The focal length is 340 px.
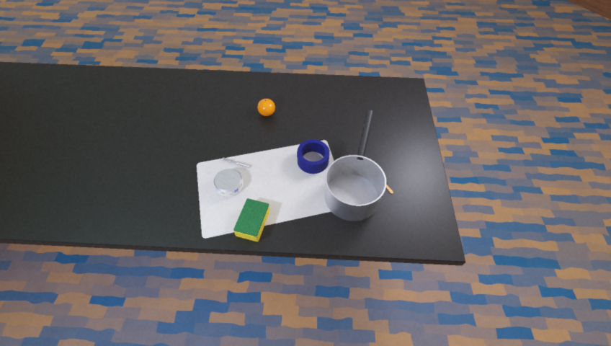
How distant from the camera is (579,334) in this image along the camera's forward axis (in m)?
1.403

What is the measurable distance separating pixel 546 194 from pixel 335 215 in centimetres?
141.0

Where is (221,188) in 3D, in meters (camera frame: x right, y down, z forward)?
(-0.247, 0.046, 1.007)

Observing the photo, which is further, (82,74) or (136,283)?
(136,283)

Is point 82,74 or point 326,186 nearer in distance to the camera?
point 326,186

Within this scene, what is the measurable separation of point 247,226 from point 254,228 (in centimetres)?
2.1

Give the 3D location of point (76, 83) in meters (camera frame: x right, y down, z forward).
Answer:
(-0.880, -0.341, 1.312)

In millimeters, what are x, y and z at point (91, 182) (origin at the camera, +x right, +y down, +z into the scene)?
(-659, 30, 1056)

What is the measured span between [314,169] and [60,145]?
2.790ft

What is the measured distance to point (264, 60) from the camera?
94.19 inches

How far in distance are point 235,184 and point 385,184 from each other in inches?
17.11

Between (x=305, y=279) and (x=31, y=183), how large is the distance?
1.061 metres

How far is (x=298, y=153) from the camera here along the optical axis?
106.9cm

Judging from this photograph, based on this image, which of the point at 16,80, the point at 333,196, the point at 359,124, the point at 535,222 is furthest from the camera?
the point at 535,222

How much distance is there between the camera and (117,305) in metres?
1.447

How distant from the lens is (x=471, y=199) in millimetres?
1766

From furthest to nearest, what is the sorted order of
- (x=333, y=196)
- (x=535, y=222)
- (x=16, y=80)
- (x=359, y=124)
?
1. (x=535, y=222)
2. (x=16, y=80)
3. (x=359, y=124)
4. (x=333, y=196)

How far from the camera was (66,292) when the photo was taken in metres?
1.477

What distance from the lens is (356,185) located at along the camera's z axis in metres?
1.054

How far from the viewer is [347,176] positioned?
107.2cm

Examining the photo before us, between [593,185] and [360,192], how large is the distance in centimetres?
157.4

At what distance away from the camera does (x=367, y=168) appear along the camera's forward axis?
1.028 meters
